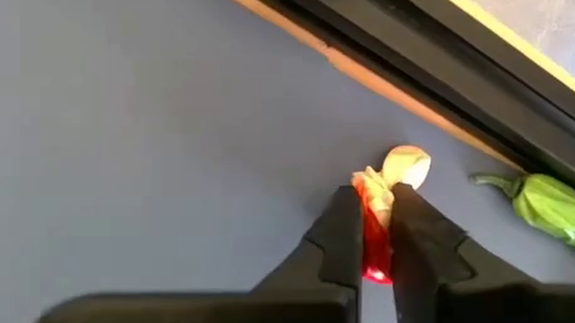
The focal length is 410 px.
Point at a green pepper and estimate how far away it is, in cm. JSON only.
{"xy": [550, 204], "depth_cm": 11.6}
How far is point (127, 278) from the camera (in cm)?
10.3
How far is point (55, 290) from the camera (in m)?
0.099
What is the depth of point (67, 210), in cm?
10.0
